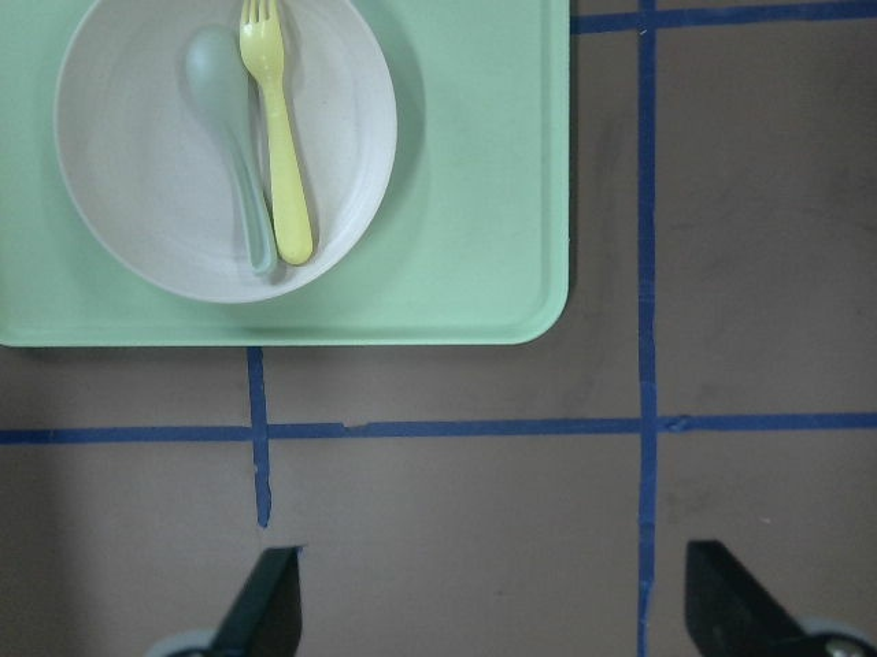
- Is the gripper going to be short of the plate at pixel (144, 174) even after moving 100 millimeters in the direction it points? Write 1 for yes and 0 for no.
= 1
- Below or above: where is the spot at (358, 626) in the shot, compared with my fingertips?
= below
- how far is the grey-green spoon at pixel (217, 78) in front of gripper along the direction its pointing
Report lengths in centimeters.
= 22.7
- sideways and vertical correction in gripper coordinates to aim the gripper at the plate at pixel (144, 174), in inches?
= 7.7 to the left; 5.1 up
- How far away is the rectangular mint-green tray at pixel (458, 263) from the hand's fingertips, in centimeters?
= 24.5
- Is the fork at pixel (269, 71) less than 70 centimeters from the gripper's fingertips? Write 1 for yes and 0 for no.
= 1
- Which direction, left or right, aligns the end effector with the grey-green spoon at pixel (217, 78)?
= left
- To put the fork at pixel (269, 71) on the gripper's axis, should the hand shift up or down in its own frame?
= up
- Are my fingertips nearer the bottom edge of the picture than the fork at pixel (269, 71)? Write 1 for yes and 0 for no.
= 1
